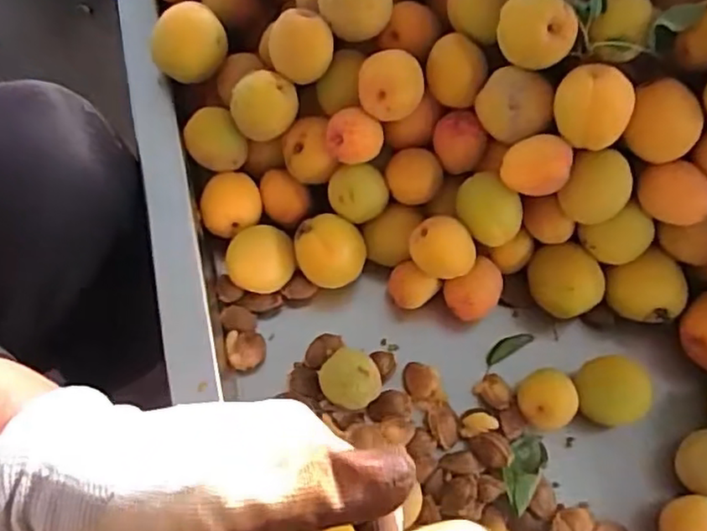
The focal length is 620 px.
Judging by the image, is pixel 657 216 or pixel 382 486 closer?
pixel 382 486

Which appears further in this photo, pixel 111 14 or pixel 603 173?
pixel 111 14

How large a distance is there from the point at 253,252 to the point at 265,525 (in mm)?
200

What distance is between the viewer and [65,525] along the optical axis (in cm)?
19.9

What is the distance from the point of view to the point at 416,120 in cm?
37.4

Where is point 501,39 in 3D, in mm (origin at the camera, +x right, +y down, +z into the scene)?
(80, -122, 334)

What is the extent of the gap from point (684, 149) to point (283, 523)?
285mm

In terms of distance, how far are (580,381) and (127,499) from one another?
0.276 metres

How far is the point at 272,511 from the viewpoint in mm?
192

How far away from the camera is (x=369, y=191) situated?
14.16 inches

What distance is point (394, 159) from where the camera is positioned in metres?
0.371

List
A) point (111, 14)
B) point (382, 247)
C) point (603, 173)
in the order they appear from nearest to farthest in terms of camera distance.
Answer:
point (603, 173), point (382, 247), point (111, 14)

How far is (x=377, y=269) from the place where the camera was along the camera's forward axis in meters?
0.414

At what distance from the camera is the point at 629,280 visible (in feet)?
1.221

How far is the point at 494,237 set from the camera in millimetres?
360

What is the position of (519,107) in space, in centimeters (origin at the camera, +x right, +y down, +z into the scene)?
(9.0, -8.6, 33.6)

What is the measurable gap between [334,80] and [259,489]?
0.245 metres

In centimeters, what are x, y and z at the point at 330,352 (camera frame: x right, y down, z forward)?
(-1.3, 5.0, 35.8)

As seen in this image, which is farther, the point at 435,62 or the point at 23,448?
the point at 435,62

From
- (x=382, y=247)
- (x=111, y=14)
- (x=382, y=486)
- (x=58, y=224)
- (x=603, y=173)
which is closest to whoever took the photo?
(x=382, y=486)

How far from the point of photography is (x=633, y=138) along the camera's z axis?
34.2 centimetres

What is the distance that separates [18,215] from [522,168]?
259 millimetres

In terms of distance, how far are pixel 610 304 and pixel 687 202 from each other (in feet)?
0.254
